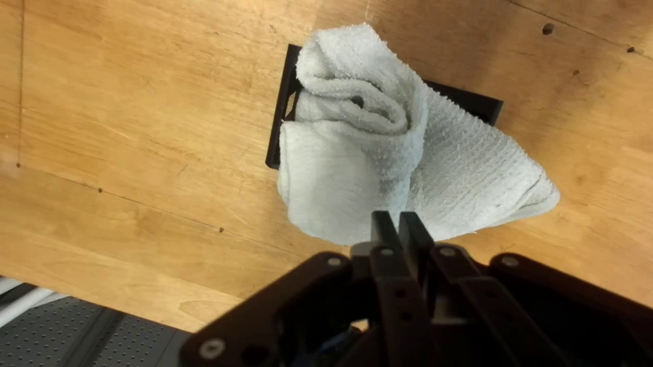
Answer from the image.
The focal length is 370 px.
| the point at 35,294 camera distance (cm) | 85.2 |
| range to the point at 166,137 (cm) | 37.7 |
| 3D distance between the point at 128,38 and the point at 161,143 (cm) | 10.0 |
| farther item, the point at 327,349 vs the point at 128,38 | point at 128,38 |
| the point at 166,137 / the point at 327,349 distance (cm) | 32.3 |
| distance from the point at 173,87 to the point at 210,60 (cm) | 4.6 |
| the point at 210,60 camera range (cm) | 35.0 |
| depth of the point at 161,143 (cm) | 37.9 |
